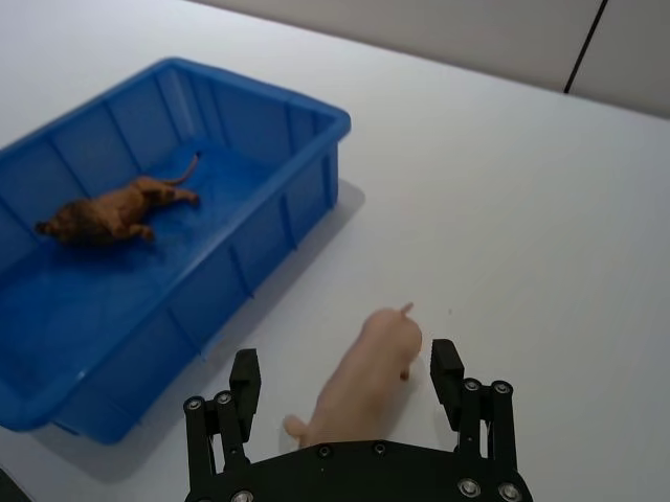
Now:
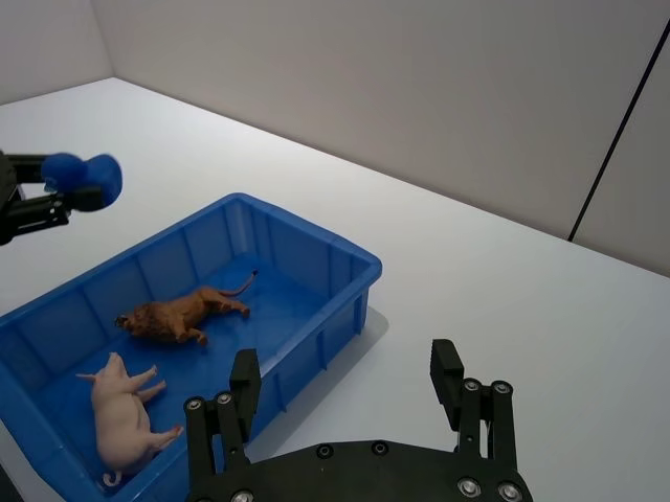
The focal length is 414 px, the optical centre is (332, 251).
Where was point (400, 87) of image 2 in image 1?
out of view
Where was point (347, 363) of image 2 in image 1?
[320, 242]
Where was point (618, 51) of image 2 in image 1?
out of view
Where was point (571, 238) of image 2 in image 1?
[567, 90]
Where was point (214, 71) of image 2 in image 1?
out of view
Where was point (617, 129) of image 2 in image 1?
out of view
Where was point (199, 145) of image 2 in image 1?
[130, 27]
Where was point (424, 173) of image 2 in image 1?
[396, 33]
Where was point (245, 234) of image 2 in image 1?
[189, 112]
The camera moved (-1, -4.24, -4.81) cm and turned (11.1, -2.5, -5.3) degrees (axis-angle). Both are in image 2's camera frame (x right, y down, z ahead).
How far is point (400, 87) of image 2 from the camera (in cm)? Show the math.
Same point in image 1: out of view, so can't triangulate
Depth by eye: about 51.4 cm
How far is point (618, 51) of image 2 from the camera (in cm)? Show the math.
Same point in image 1: out of view, so can't triangulate
Depth by eye: about 36.2 cm
